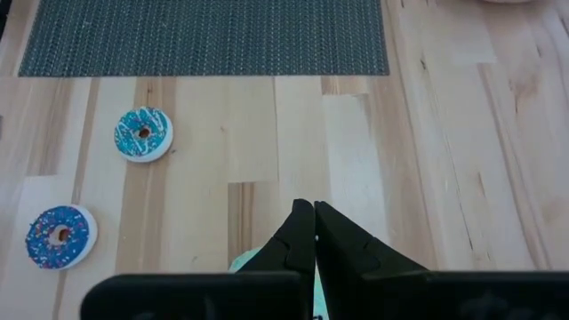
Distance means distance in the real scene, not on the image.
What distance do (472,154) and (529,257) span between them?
9.2cm

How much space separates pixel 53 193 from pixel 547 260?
1.346 ft

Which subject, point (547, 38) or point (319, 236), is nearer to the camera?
point (319, 236)

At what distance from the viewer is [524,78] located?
27.5cm

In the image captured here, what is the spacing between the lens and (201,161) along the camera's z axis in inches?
9.91

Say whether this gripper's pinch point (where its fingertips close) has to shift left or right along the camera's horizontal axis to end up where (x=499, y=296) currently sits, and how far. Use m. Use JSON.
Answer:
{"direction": "right", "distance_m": 0.016}

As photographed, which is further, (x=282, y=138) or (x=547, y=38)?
(x=547, y=38)

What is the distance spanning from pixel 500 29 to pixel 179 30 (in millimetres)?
327

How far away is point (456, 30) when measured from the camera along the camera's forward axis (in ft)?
0.955

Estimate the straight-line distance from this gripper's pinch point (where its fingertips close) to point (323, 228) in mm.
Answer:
25

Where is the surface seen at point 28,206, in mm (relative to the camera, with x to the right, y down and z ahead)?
(-216, 37, 241)

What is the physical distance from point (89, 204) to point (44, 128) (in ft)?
0.290

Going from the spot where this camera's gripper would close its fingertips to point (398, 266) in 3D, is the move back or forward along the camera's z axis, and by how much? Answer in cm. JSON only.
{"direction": "back", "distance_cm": 4.9}

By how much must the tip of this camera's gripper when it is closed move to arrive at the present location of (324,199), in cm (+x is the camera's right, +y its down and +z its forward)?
(2.3, 1.2, 13.3)

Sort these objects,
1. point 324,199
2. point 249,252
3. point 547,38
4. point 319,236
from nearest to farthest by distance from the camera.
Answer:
point 319,236
point 249,252
point 324,199
point 547,38

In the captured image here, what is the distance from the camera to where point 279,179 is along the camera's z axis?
0.811 ft

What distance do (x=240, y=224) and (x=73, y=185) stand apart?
14.9 cm

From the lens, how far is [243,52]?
283 mm

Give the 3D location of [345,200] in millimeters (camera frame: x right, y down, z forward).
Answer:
(50, 31, 242)

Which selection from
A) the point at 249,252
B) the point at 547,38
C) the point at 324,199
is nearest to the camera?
the point at 249,252

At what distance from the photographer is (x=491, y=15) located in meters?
0.296

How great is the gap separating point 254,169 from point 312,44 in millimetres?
139

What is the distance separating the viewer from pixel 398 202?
0.241 metres

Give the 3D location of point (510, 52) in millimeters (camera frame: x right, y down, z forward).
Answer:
(224, -109, 283)

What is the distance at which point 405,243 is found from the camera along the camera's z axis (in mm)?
232

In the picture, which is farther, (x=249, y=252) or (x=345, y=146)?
(x=345, y=146)

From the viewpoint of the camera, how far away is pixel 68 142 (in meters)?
0.257
